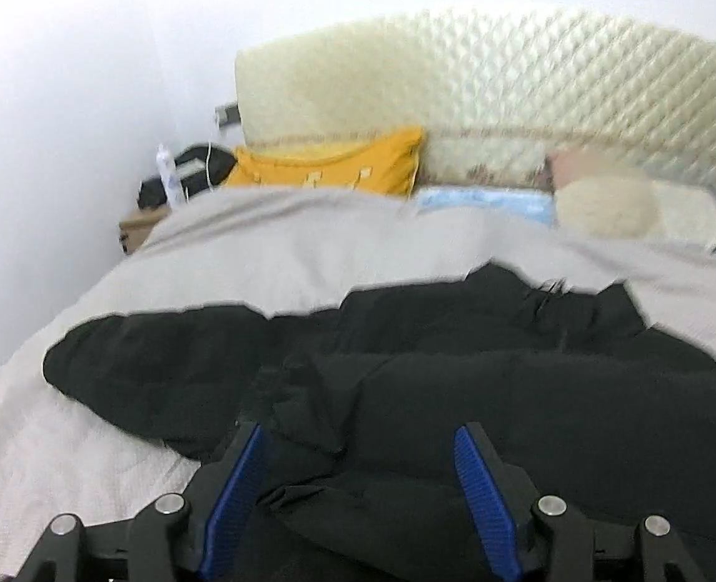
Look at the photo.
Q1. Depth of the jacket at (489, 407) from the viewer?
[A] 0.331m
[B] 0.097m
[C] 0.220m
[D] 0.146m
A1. [C] 0.220m

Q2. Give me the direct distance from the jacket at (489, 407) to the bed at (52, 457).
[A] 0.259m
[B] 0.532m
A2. [B] 0.532m

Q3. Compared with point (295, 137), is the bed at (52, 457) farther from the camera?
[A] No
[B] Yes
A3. [A] No

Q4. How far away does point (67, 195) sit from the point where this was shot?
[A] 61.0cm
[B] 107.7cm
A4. [B] 107.7cm

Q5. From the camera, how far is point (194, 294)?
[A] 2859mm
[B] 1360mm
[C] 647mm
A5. [C] 647mm

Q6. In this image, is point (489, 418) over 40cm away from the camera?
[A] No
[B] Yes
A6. [A] No

